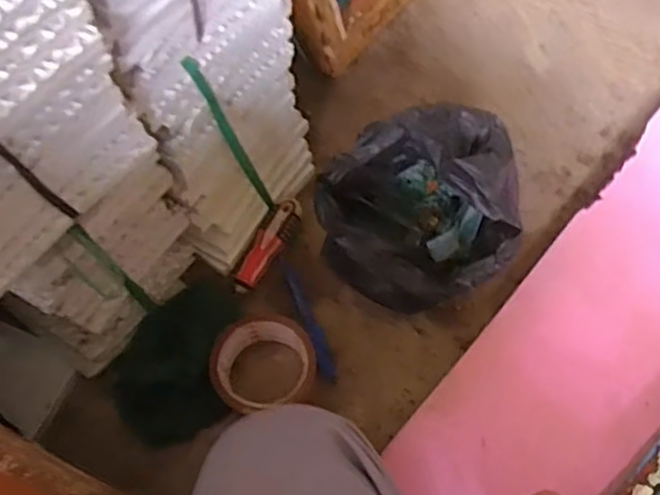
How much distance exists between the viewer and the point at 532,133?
774 millimetres

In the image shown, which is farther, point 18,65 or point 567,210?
point 567,210

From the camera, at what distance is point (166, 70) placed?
522mm

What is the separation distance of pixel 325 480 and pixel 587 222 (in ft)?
1.29

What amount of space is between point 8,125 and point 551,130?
1.833 feet

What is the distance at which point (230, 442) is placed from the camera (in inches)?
19.75

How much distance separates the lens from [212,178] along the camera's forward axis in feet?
2.08

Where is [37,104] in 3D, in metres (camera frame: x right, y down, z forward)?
(-0.162, -0.076, 0.424)

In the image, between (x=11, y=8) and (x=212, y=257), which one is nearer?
(x=11, y=8)

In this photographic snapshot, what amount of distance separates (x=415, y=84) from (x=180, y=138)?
33.0 centimetres

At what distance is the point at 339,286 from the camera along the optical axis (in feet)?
2.33

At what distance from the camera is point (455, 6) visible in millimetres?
835

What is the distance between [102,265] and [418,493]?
1.106ft

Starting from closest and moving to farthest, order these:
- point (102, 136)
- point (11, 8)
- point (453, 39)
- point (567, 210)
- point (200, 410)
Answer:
point (11, 8) < point (102, 136) < point (200, 410) < point (567, 210) < point (453, 39)

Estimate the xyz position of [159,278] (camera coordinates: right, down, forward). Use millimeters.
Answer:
(-157, 34, 669)

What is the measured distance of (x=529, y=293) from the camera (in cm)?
66.7

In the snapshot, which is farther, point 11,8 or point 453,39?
point 453,39

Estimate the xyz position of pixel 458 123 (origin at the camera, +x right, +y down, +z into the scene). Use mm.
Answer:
(113, -103, 602)

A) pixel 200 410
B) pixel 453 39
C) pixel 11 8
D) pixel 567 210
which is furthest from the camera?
pixel 453 39

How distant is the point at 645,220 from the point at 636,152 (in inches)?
3.33

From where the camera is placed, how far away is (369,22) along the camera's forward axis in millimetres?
801

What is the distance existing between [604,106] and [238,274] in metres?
0.45

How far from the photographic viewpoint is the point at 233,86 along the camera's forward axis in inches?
23.32
